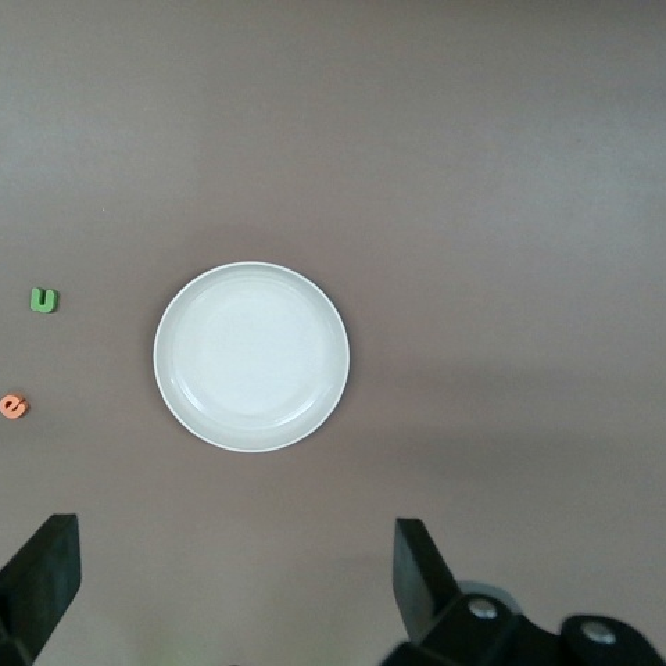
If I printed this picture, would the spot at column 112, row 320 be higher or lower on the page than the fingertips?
Higher
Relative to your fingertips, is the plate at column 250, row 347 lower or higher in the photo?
Higher
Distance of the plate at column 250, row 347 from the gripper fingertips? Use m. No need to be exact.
Approximately 0.40 m
